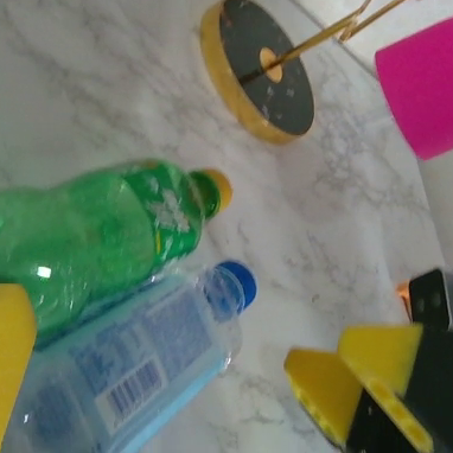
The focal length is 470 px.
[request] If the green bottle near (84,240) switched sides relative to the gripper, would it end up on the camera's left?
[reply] No
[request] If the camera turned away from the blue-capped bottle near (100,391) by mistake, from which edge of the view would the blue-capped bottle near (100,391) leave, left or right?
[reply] Left
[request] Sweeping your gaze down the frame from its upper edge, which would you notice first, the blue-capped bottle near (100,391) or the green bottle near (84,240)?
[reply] The green bottle
